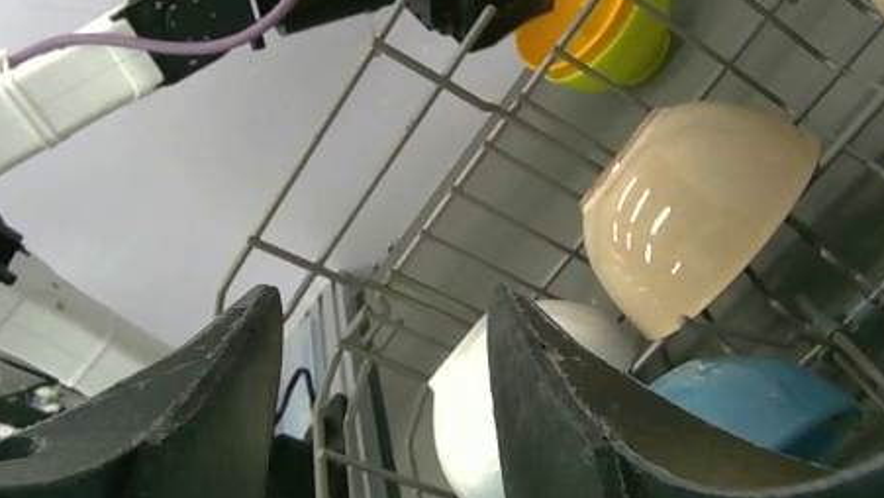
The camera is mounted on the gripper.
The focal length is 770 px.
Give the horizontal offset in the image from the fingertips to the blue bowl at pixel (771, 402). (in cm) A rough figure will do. 12 cm to the right
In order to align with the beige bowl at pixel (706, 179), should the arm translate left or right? right
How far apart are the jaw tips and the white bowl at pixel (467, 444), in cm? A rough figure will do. 23 cm
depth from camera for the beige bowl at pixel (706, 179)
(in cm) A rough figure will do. 31 cm
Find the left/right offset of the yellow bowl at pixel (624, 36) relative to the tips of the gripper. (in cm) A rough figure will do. 16 cm to the right
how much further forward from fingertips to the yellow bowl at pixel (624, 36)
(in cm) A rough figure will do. 34 cm
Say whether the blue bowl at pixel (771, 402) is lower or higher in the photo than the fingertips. lower
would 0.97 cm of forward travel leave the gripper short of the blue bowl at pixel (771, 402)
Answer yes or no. yes
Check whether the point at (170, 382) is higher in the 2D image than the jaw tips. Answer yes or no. no
